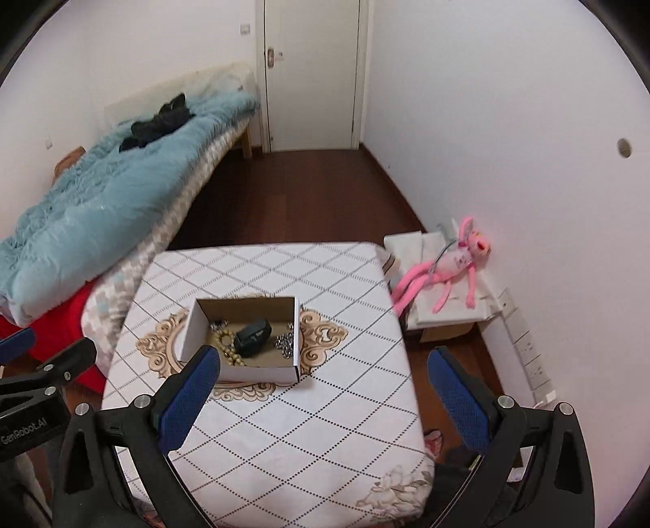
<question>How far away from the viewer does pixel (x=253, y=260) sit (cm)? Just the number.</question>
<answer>54</answer>
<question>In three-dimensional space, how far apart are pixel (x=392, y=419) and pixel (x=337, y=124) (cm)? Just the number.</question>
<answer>235</answer>
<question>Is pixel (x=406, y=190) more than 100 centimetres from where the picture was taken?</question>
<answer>yes</answer>
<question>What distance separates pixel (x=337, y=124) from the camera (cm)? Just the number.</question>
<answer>202</answer>
